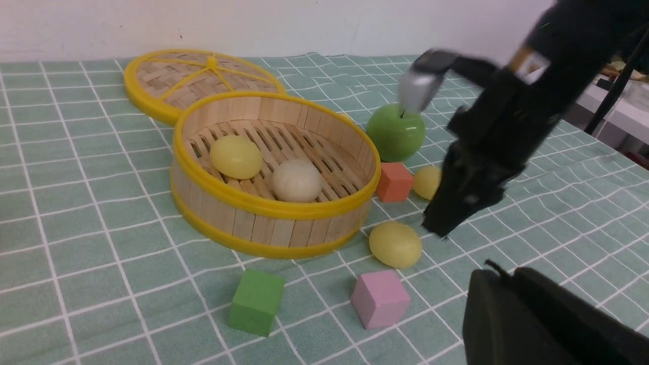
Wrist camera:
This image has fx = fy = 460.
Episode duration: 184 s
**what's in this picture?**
A round steamer basket with a couple of rounded toy items inside sits on a grid-lined surface, with colored blocks and other toy pieces around it and black gripper parts in view.

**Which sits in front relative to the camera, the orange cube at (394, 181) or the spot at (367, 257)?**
The spot at (367, 257)

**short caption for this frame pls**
Toy steamer basket and colored blocks

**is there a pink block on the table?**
Yes, there's a pink block on the table.

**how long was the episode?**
The episode was 184 s long.

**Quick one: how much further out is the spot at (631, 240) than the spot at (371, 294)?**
~9.9 inches

